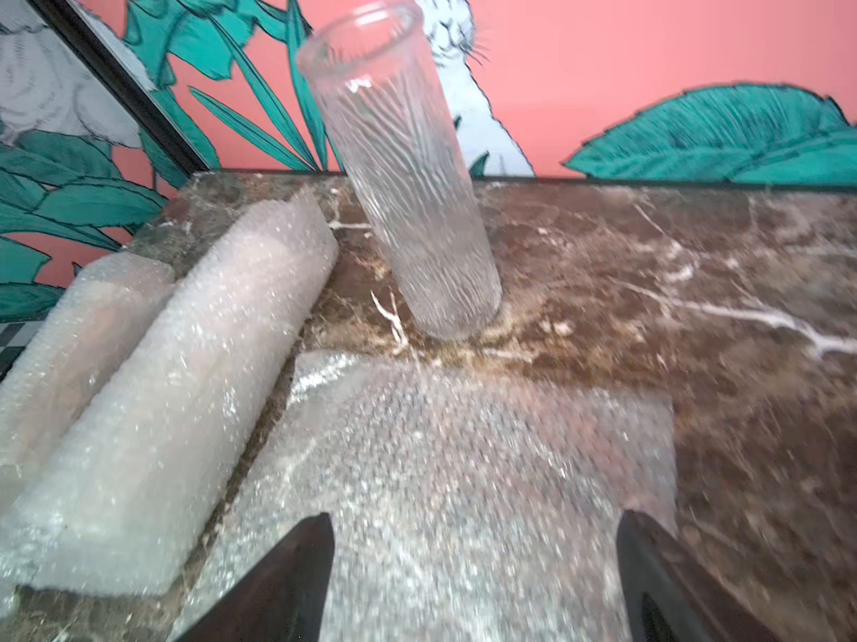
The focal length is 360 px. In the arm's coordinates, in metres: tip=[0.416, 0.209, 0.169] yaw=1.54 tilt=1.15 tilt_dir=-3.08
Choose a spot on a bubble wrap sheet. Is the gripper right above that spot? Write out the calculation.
Bubble wrap sheet: at (475, 482)
Where the gripper would land: (521, 591)
Gap right in the picture ≈ -0.027 m
Gap up in the picture ≈ 0.057 m
Picture right, in the arm's axes = (cos(yaw), sin(yaw)) = (cos(1.54), sin(1.54)) = (0.031, 1.000)
Picture up, in the arm's axes = (-sin(yaw), cos(yaw)) = (-1.000, 0.031)
Move = gap right · picture right + gap up · picture up = -0.027 · (0.031, 1.000) + 0.057 · (-1.000, 0.031) = (-0.058, -0.025) m
Target = tip + move = (0.416, 0.209) + (-0.058, -0.025) = (0.358, 0.184) m
Length of the move = √((-0.058)² + (-0.025)²) = 0.063 m
Lined up (within 0.02 m)? 0.063 ≥ 0.02, so no
